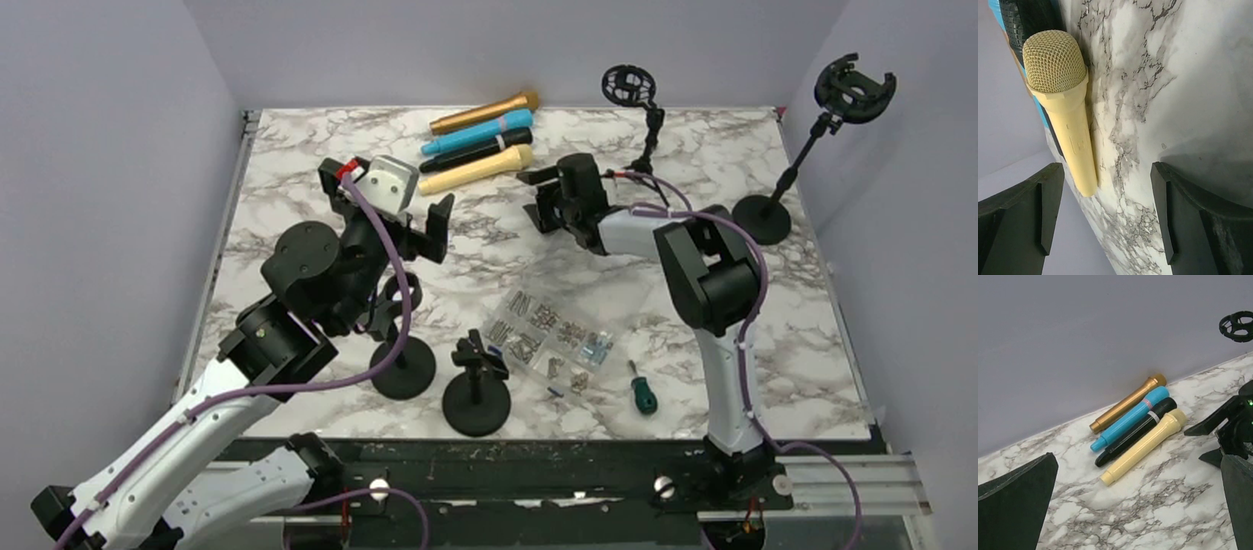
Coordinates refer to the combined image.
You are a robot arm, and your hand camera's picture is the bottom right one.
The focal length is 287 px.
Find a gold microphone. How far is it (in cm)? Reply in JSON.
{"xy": [1130, 402], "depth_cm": 70.7}
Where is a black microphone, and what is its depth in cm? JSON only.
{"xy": [1139, 432], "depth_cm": 64.0}
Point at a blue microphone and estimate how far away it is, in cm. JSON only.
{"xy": [1132, 418], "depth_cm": 66.5}
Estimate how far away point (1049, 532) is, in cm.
53.8
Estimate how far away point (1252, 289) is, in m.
0.707
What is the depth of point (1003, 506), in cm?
9.7
